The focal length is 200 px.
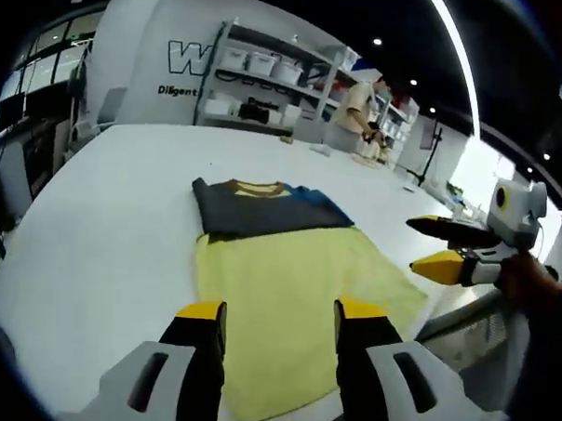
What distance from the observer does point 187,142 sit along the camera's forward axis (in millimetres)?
652

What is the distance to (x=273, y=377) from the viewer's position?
135mm

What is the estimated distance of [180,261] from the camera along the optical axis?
0.23 m

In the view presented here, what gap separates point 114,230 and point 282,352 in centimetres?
28.3

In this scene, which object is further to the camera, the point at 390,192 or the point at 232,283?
the point at 390,192

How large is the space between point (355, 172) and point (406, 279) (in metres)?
0.78

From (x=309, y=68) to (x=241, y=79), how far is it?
114.3 cm

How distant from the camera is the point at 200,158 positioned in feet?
1.78

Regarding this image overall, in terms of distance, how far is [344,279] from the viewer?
0.28 metres

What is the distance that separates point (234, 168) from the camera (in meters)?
0.54

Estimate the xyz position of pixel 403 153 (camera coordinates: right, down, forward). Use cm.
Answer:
(351.8, -165.6, 474.4)

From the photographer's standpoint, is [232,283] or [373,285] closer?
[232,283]

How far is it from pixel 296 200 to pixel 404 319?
0.34 meters

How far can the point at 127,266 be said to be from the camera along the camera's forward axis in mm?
184

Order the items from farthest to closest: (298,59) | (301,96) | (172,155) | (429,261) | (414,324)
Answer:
(301,96) → (298,59) → (172,155) → (414,324) → (429,261)

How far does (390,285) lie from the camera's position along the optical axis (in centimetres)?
29.1

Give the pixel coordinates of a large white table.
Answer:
[93, 233]

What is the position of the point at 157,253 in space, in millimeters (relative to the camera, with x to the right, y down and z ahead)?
(-163, 56, 220)
